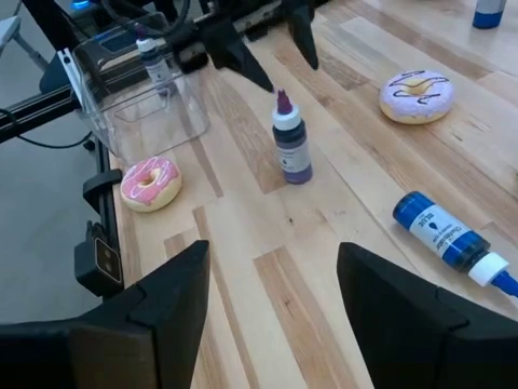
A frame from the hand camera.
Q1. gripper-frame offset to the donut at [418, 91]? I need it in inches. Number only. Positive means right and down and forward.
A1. (8.0, -1.1, 13.6)

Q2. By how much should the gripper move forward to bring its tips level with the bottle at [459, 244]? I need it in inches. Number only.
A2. 6.3

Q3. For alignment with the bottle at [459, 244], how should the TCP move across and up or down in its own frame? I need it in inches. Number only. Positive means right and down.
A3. (6.6, 3.2)

